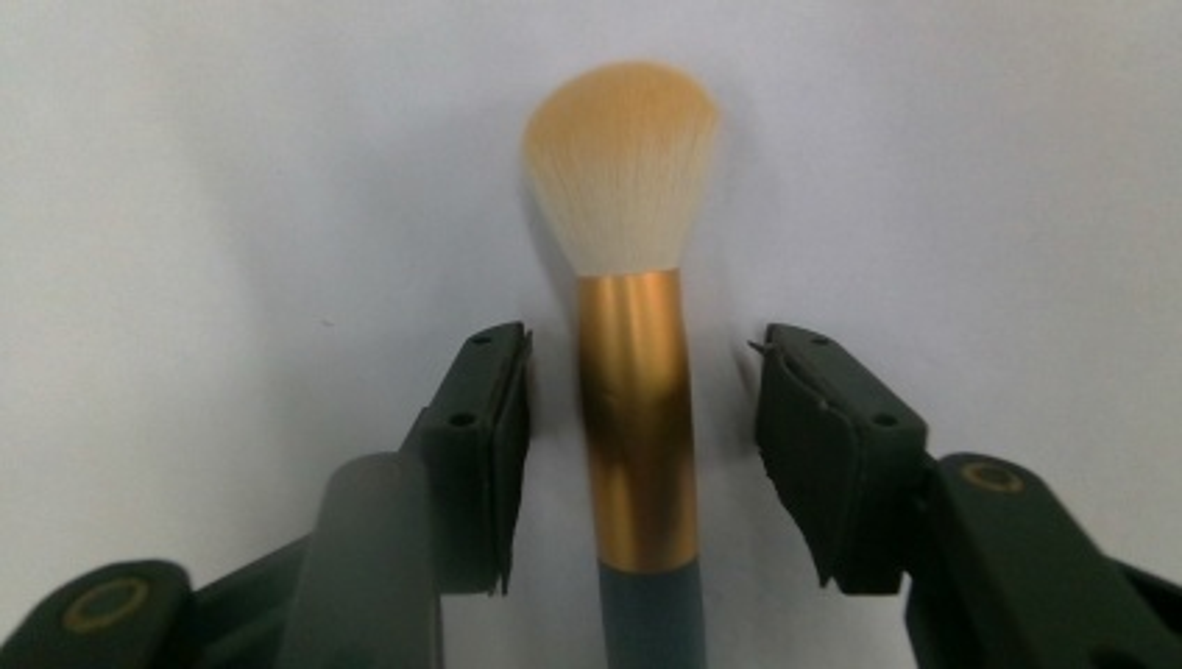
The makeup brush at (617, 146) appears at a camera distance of 8 cm.
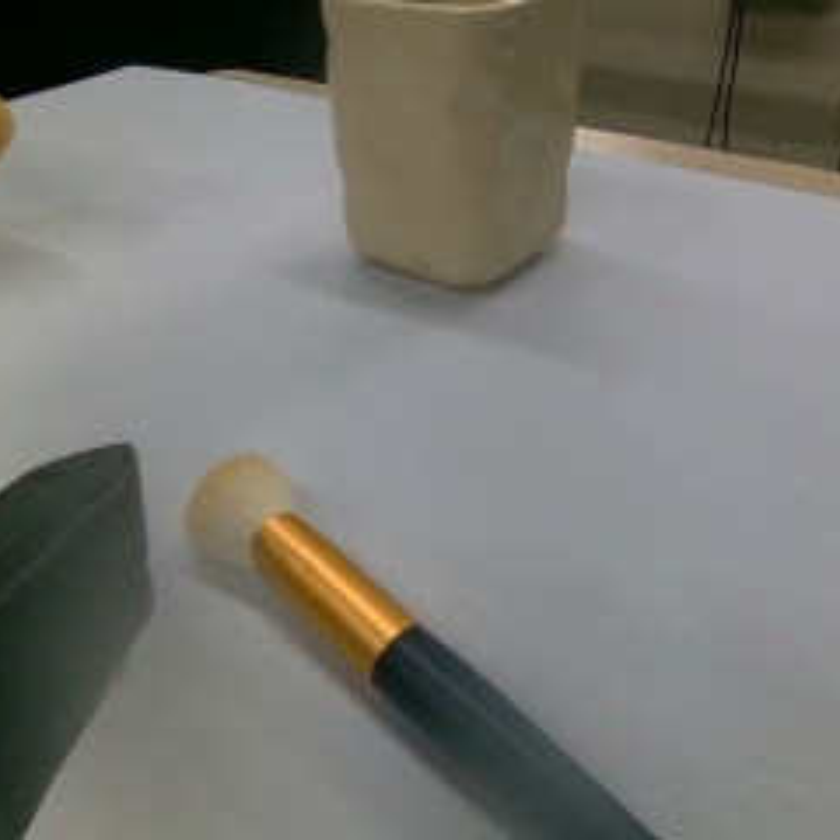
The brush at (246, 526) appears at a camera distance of 19 cm.
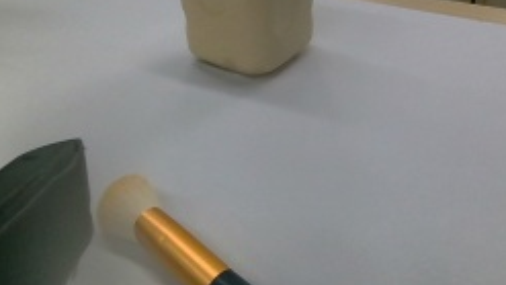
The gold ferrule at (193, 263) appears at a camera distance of 17 cm.
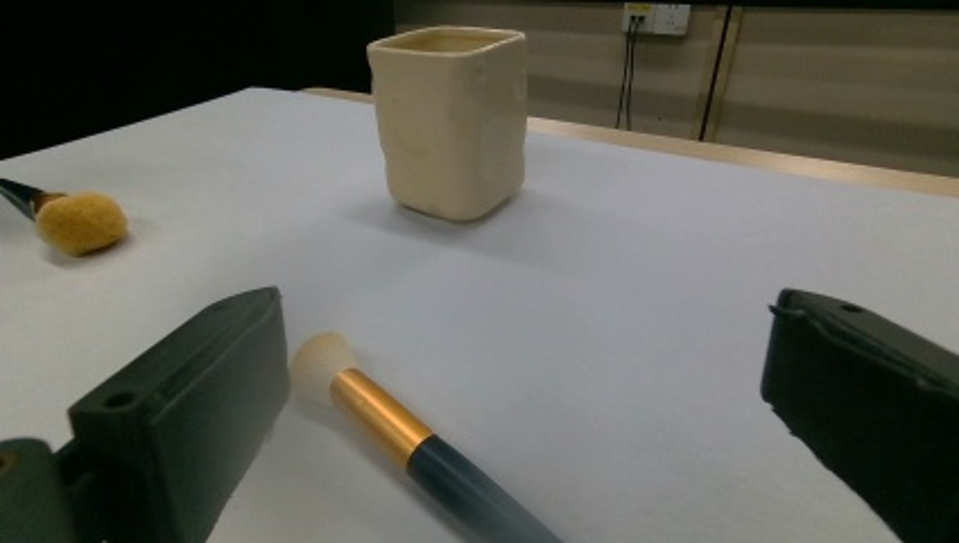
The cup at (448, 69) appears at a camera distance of 27 cm.
